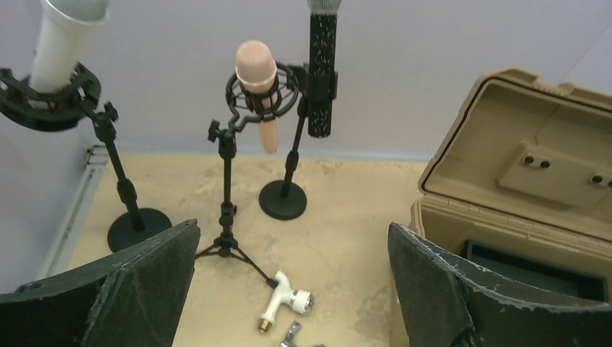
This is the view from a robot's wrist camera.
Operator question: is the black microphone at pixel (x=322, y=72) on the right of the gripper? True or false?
True.
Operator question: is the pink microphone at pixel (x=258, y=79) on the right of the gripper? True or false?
False.
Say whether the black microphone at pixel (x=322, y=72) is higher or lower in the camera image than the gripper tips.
In the camera image, the black microphone at pixel (x=322, y=72) appears higher than the gripper tips.
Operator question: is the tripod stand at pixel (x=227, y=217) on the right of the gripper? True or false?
False.
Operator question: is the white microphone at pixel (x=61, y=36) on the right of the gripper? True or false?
False.
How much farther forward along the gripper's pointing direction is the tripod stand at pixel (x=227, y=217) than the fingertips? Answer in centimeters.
The tripod stand at pixel (x=227, y=217) is 19.3 cm ahead.
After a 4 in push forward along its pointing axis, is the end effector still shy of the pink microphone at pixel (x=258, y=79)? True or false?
True.
